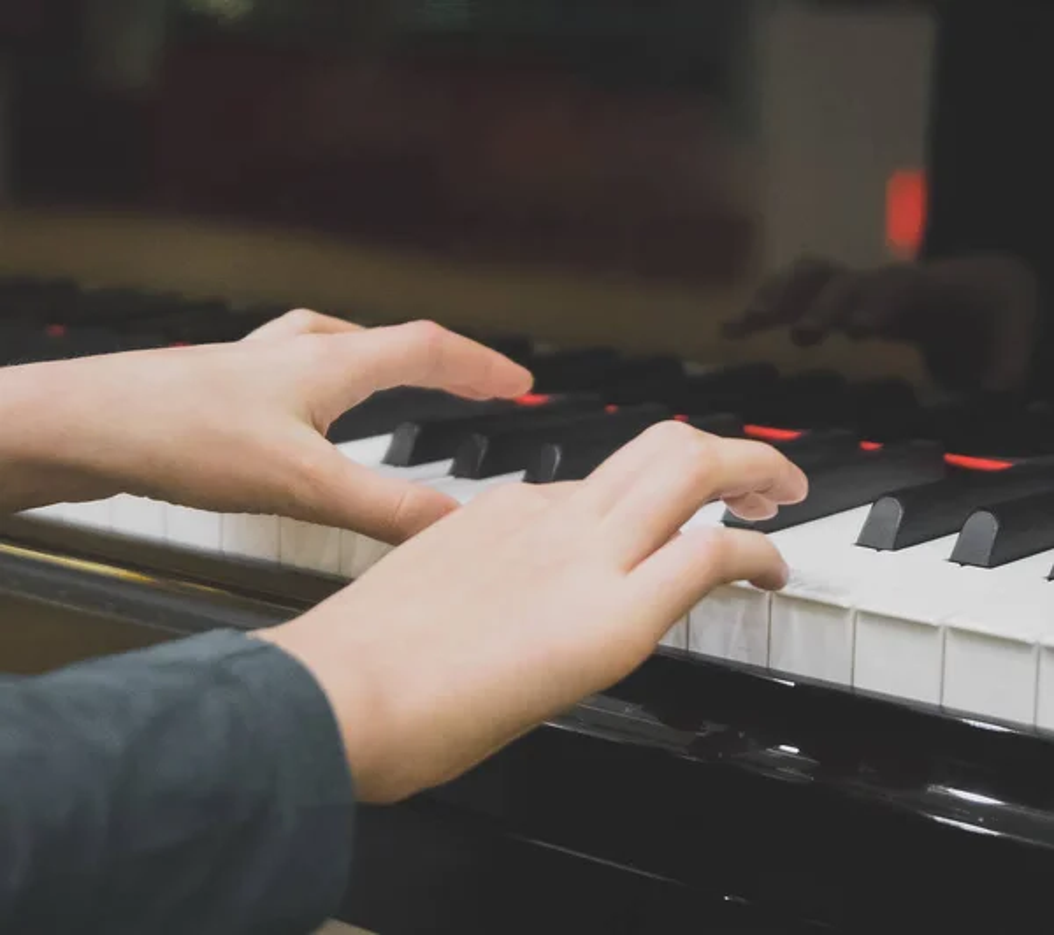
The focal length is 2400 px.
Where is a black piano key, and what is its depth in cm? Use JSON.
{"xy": [856, 482], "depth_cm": 66.5}
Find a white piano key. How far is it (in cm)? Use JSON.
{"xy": [819, 598], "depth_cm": 56.0}
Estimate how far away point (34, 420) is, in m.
0.644
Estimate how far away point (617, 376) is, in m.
0.766
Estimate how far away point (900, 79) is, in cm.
68.6
